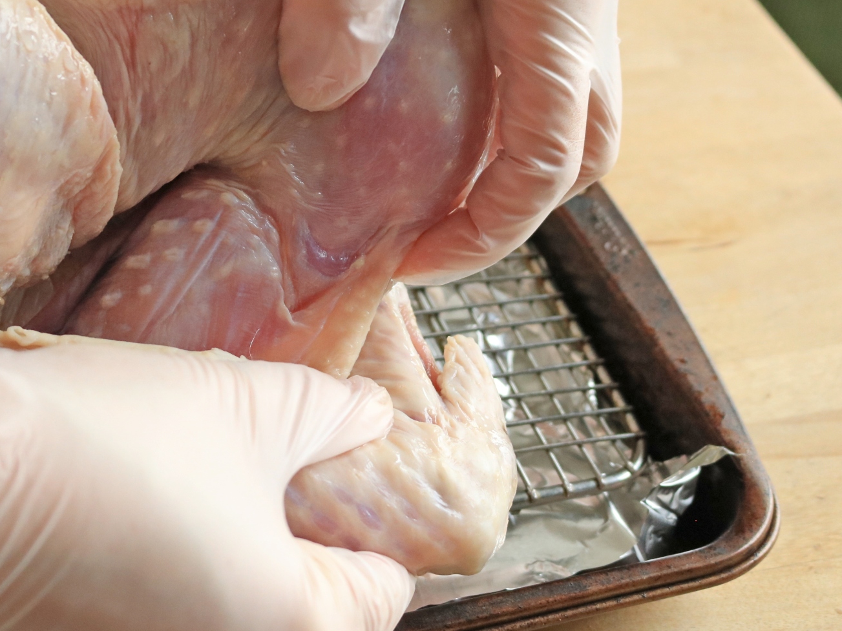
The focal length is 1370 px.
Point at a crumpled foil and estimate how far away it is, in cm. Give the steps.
Location: (582, 531)
Endpoints: (409, 606), (729, 453)
Size in the image = √((729 - 409)² + (606 - 453)²) = 355 px
Actual size ≈ 12.0 cm
Distance from the camera = focal length · actual size / size in the image = 1370 · 12.0 / 355 = 46.3 cm
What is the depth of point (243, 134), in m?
0.402
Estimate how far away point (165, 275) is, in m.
0.397
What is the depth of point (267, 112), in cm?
39.8
